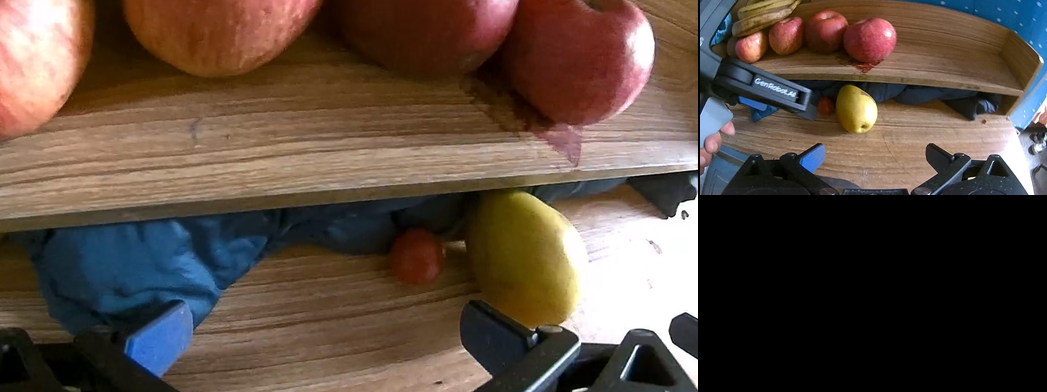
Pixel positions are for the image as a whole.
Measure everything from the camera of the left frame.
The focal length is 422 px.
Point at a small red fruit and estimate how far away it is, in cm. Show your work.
Location: (416, 256)
Edge pixels: (416, 228), (416, 285)
Size in pixels = 285 - 228 = 57 px
Physical size ~ 2.5 cm
Distance from the camera = focal length * physical size / size in pixels = 422 * 2.5 / 57 = 18.5 cm
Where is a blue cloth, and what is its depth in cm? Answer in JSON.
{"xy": [124, 267], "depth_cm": 13.0}
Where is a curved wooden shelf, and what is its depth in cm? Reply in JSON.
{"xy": [300, 148], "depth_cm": 13.0}
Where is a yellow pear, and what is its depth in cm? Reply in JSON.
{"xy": [523, 263], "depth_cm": 15.9}
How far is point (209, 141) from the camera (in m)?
0.12
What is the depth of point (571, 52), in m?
0.12
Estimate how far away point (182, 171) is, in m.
0.12
